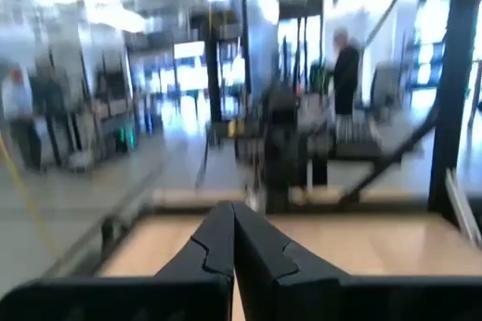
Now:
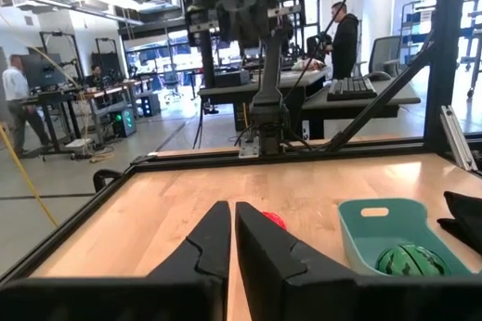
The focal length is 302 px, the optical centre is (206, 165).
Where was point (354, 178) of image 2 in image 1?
[359, 241]
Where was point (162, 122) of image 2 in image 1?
[165, 139]
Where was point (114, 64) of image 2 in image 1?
[119, 81]
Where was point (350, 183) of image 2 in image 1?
[356, 244]
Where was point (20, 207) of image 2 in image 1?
[21, 224]
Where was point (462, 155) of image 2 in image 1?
[467, 224]
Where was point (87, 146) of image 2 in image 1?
[89, 161]
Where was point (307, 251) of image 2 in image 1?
on the gripper
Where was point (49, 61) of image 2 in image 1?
[55, 78]
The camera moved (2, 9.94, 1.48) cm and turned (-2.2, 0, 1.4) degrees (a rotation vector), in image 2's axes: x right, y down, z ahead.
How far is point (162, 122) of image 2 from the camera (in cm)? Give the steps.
Match in image 1: (165, 139)
Lens distortion: small
Without the rotation = (165, 139) rotated by (2.2, 0, -1.4) degrees = (164, 128)
Shift in y = 128 - 122 = 6 px, too small to triangulate
Depth by eye ~ 506.1 cm
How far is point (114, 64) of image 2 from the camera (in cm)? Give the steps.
Match in image 1: (119, 81)
Lens distortion: small
Without the rotation = (119, 81) rotated by (2.2, 0, -1.4) degrees = (116, 71)
Shift in y = 71 - 64 = 7 px, too small to triangulate
Depth by eye ~ 478.7 cm
